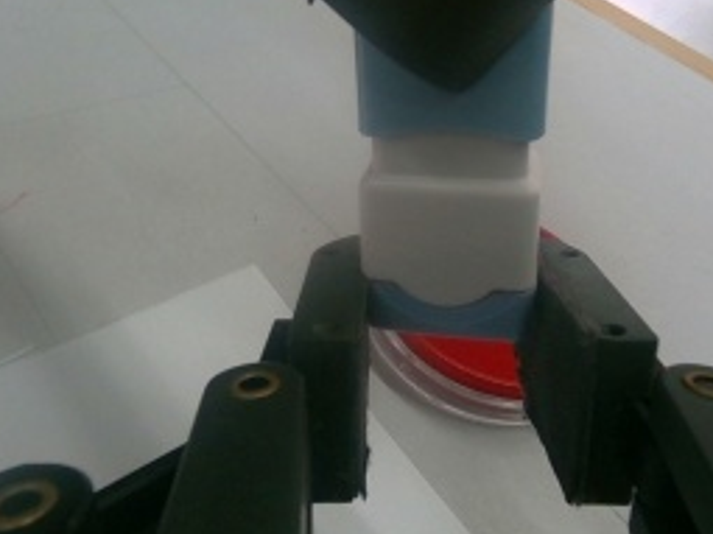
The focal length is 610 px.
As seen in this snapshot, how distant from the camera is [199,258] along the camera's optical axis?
19.3 centimetres

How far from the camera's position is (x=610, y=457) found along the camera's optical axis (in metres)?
0.074

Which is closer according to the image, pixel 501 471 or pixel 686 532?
pixel 686 532

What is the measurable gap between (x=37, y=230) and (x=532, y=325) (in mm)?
159

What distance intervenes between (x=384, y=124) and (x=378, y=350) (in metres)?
0.109

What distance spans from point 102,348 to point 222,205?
66mm

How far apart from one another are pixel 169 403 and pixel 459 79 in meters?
0.119

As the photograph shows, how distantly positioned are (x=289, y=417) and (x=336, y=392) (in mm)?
10

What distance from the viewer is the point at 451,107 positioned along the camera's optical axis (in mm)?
79

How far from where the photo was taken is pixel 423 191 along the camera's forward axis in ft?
0.275

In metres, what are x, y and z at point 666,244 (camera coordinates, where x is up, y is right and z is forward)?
(0.009, 0.128, 0.244)

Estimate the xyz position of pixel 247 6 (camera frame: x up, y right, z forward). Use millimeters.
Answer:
(134, -56, 314)

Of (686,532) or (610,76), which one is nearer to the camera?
(686,532)

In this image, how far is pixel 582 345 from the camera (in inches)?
2.82

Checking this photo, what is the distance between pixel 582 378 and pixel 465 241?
25 mm

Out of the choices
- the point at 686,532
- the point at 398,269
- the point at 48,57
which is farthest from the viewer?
the point at 48,57

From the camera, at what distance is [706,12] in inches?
55.33

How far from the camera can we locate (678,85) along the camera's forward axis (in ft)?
1.147

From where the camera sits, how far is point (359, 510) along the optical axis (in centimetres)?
14.8

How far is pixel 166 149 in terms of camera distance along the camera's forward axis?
225 millimetres

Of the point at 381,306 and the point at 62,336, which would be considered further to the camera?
the point at 62,336

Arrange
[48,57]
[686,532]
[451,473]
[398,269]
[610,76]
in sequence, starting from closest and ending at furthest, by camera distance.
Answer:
[686,532] → [398,269] → [451,473] → [48,57] → [610,76]

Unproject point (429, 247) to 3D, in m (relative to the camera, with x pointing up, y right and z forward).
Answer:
(0.003, 0.010, 0.087)
